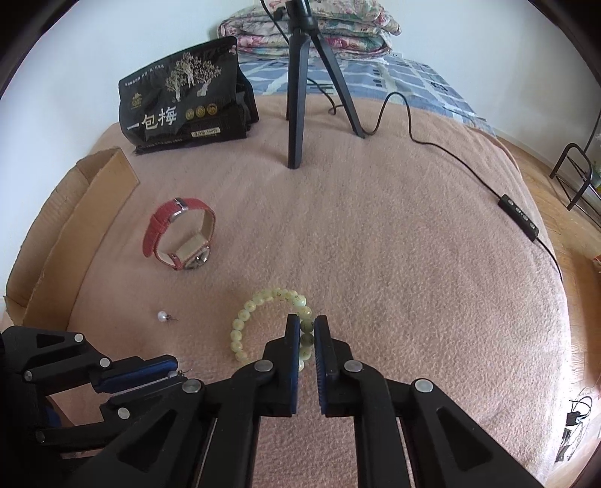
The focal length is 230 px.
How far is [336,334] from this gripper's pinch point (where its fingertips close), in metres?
0.03

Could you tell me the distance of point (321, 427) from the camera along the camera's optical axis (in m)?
0.12

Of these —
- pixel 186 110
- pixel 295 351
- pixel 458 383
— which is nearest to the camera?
pixel 295 351

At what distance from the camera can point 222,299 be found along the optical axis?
6.39 inches

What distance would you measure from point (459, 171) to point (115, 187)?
0.44 m

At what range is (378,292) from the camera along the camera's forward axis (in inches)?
6.25

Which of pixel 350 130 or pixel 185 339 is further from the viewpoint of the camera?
pixel 350 130

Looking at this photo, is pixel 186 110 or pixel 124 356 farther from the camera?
pixel 186 110

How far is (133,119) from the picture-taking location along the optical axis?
0.824ft

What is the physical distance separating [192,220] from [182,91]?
0.21 m

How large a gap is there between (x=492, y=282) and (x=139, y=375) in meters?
0.27

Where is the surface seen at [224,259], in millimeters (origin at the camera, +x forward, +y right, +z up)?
(181, -63, 1)

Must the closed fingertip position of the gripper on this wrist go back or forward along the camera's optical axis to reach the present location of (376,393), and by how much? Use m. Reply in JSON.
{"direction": "back", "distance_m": 0.064}

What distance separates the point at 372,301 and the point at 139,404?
0.16 meters

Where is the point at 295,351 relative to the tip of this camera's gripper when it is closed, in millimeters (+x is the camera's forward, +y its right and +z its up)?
(-38, -4, -1)

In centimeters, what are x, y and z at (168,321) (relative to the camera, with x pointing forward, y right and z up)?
(15.4, -10.4, -4.7)

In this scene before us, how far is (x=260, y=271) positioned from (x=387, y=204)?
132 millimetres

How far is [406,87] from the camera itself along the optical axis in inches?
18.02

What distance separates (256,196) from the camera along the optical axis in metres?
0.22

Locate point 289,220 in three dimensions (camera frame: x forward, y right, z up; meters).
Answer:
(0.198, -0.011, 0.034)

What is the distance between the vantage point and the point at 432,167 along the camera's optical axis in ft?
0.77

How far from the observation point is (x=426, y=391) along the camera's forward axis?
62mm

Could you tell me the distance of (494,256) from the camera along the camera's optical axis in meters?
0.17

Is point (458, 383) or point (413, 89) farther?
point (413, 89)

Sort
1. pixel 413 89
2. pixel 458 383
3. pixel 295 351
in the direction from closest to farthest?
pixel 295 351
pixel 458 383
pixel 413 89

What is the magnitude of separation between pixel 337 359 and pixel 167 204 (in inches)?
5.96

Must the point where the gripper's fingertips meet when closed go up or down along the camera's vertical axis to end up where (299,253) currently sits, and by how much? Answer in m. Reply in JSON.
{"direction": "up", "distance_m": 0.042}
